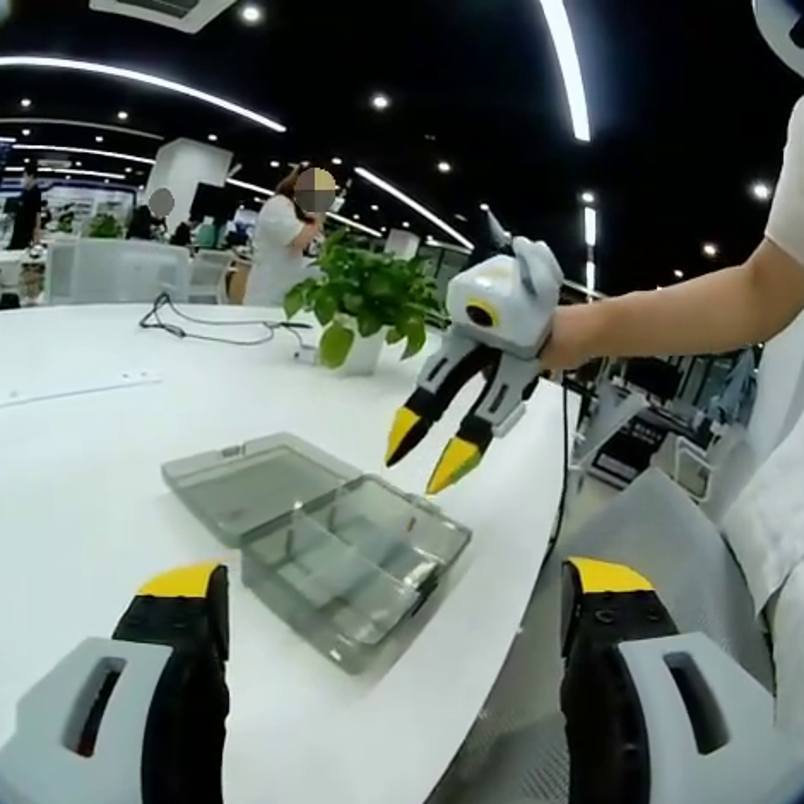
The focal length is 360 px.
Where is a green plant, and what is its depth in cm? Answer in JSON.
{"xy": [370, 291], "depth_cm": 70.1}
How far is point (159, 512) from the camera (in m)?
0.25
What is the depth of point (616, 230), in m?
3.66
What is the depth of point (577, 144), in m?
2.48
